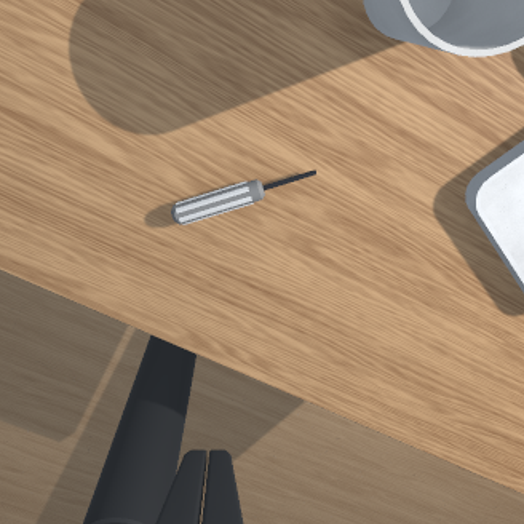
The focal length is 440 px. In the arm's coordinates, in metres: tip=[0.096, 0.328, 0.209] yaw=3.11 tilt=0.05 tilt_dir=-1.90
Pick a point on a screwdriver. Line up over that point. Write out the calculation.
Screwdriver: at (226, 198)
Going straight down, the gripper lands at: (233, 199)
Gap right in the picture ≈ -0.005 m
Gap up in the picture ≈ 0.001 m
Picture right, in the arm's axes = (cos(yaw), sin(yaw)) = (cos(3.11), sin(3.11)) = (-1.000, 0.032)
Picture up, in the arm's axes = (-sin(yaw), cos(yaw)) = (-0.032, -1.000)
Move = gap right * picture right + gap up * picture up = -0.005 * (-1.000, 0.032) + 0.001 * (-0.032, -1.000) = (0.005, -0.001) m
Target = tip + move = (0.096, 0.328) + (0.005, -0.001) = (0.101, 0.327) m
Length of the move = sqrt(0.005^2 + (-0.001)^2) = 0.005 m
Lined up to begin with (within 0.02 m)? 0.005 < 0.02, so yes
